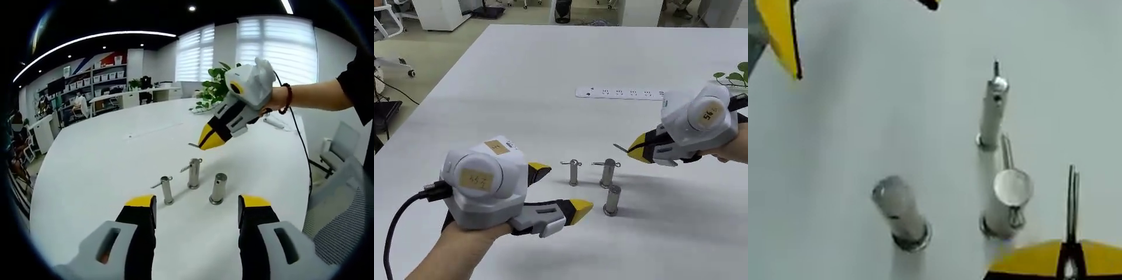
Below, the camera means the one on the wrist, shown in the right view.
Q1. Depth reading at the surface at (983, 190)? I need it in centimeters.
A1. Approximately 20.6 cm.

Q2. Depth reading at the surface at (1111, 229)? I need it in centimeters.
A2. Approximately 18.0 cm.

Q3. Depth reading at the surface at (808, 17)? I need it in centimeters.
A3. Approximately 32.1 cm.

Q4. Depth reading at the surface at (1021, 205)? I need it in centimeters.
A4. Approximately 13.2 cm.

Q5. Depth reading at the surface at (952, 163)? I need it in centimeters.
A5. Approximately 21.8 cm.

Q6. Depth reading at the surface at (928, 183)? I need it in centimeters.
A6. Approximately 21.1 cm.

